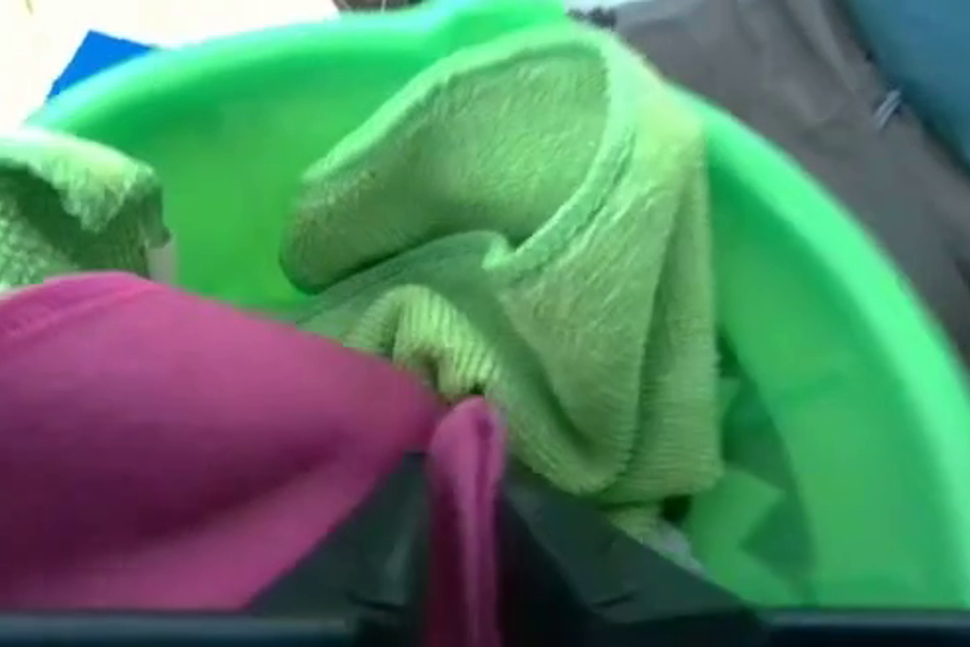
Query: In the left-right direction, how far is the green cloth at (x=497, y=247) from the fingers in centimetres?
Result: right 0.8 cm
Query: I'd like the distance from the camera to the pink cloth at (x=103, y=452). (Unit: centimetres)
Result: 8.4 cm
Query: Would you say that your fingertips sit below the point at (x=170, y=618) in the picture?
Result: no
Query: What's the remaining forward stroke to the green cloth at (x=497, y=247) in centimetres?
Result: 2.1 cm
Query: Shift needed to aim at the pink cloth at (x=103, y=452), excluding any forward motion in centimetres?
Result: left 4.9 cm, up 1.6 cm
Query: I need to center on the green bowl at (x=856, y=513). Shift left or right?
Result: right
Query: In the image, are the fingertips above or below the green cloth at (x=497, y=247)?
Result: below
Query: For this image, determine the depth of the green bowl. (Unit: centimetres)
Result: 10.2 cm
